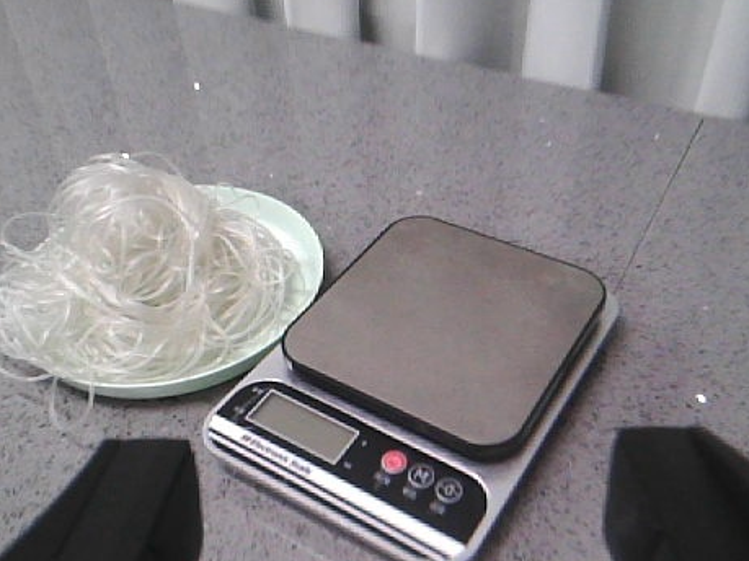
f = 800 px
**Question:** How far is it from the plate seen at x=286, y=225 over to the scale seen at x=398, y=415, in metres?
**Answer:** My estimate is 0.185 metres.

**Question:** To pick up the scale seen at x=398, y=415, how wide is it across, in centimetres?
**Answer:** 14.1 centimetres

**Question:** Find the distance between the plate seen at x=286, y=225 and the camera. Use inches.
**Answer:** Depth: 20.7 inches.

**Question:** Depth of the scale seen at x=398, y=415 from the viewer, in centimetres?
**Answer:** That's 38.5 centimetres.

